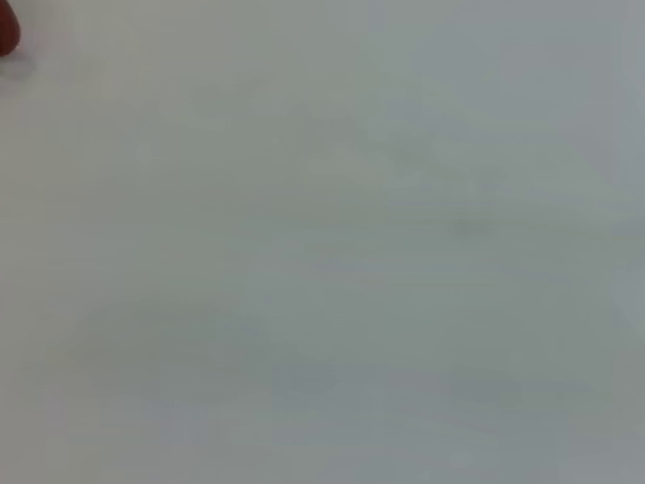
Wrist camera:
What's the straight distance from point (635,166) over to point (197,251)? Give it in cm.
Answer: 23.2 centimeters.
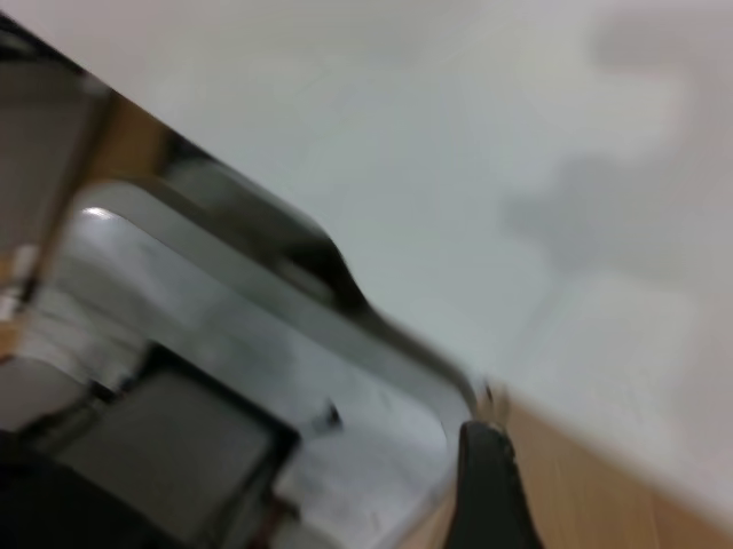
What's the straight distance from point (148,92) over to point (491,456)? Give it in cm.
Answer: 32.5 centimeters.
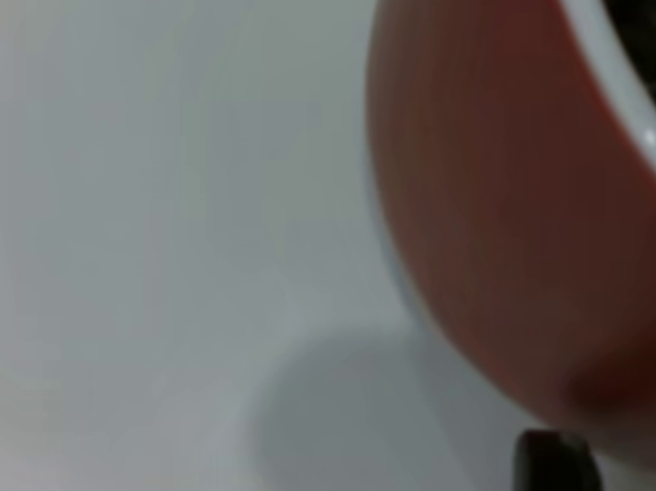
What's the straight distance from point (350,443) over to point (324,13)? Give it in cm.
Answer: 6.1 centimeters.
